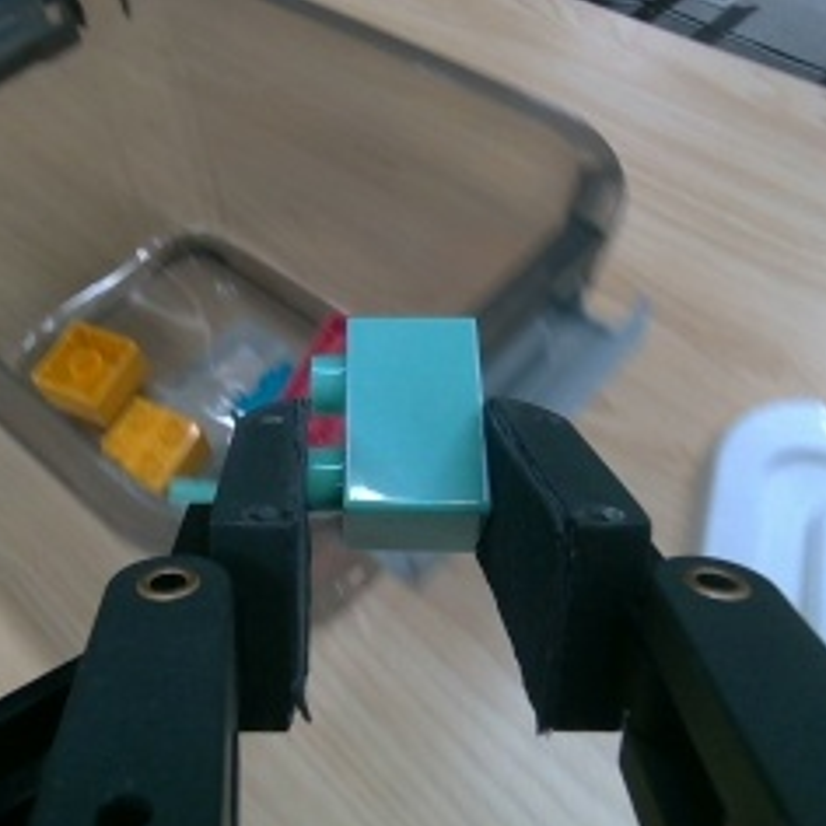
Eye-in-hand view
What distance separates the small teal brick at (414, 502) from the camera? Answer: Close to 92 millimeters.
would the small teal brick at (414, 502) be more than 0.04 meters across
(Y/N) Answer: N
